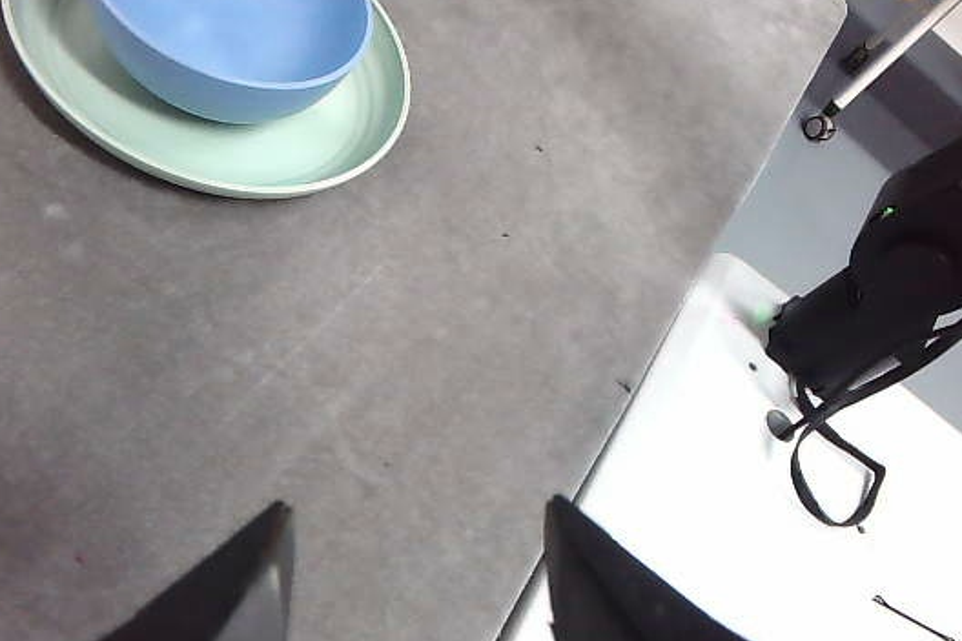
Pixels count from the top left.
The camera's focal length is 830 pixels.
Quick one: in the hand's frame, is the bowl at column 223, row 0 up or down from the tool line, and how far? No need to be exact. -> 8 centimeters up
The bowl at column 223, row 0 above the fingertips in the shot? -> yes
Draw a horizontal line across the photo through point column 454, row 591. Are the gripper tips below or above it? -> above
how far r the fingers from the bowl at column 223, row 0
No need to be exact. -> 39 centimeters
